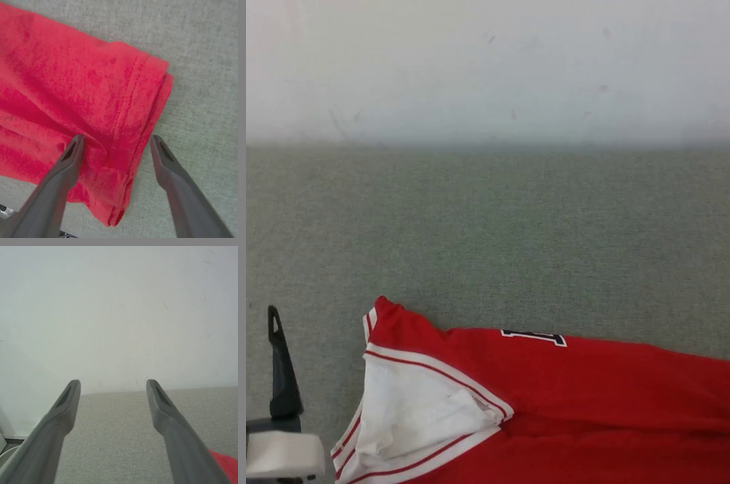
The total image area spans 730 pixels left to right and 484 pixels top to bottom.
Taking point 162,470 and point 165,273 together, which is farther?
point 165,273

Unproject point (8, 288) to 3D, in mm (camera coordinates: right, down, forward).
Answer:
(-354, -246, 499)

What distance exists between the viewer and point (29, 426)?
2.528 feet

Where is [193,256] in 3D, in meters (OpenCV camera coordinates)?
(0.193, -0.281, 0.402)

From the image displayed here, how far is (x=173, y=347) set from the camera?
0.51 meters

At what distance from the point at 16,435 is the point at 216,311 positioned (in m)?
1.02

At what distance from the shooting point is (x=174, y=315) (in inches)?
18.42

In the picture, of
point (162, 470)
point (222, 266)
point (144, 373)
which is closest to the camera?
point (162, 470)

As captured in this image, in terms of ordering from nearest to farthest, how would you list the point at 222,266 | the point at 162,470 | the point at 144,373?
the point at 162,470 < the point at 222,266 < the point at 144,373

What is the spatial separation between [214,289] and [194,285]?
5.6 cm

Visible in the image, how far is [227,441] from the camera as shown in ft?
0.87

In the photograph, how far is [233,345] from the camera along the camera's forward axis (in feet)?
1.58

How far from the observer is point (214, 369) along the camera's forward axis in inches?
20.57

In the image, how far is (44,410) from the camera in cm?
70.8

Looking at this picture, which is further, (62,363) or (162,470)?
(62,363)

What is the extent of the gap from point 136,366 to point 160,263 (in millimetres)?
312

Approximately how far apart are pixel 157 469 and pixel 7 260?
0.66m

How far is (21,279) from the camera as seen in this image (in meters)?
0.48

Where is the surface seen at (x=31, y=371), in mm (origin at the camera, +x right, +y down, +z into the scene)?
(-341, 26, 627)

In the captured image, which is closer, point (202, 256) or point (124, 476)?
point (124, 476)

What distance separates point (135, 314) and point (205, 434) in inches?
13.91

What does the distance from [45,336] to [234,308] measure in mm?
592

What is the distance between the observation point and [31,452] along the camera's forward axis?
0.195ft
